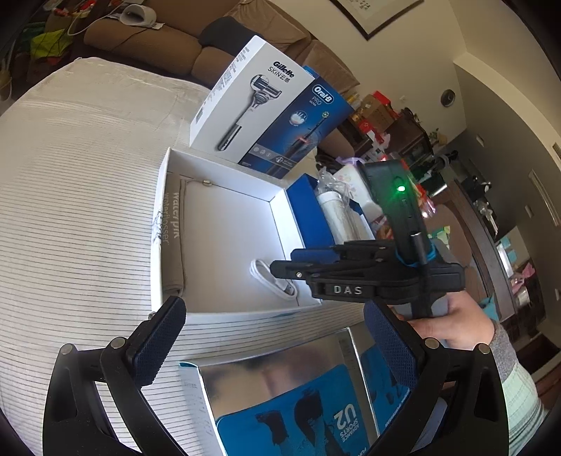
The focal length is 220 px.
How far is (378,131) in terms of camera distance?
201.3cm

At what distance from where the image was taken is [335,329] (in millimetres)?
318

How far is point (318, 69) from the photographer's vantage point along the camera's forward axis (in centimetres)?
126.4

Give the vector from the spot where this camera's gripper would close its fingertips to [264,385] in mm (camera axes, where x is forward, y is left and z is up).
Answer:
(12, 9, -89)

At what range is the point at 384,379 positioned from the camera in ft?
0.758

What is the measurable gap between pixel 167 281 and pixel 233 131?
258 millimetres

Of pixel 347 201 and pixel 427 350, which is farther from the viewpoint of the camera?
pixel 347 201

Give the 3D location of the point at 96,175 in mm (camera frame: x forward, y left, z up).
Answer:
(182, 212, 68)

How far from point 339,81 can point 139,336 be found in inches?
75.96

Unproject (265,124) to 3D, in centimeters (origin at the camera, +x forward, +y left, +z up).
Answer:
(32.5, 1.7, 17.8)

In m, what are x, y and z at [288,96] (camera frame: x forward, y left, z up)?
(0.285, -0.020, 0.210)

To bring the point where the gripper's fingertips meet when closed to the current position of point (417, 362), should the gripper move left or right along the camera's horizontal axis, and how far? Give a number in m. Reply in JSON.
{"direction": "right", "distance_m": 0.052}

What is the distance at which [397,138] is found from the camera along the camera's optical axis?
2.106m

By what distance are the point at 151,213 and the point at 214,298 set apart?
0.120 m

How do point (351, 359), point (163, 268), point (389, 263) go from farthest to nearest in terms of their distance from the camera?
point (351, 359) > point (163, 268) > point (389, 263)

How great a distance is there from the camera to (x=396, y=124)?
82.08 inches

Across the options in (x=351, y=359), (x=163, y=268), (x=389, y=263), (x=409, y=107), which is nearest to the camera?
(x=389, y=263)

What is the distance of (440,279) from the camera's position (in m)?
0.120

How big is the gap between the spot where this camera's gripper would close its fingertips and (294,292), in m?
0.172

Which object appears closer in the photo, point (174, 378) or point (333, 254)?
point (174, 378)

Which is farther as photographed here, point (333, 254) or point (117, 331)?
point (333, 254)

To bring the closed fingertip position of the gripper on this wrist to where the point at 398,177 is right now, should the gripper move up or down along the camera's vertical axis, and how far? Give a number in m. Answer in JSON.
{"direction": "up", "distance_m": 0.073}

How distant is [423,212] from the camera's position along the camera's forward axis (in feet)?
2.281

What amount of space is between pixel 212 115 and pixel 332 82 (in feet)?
5.262

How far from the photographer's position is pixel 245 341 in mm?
213

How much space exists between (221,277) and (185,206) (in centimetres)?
10.0

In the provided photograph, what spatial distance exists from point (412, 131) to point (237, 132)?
2.576 meters
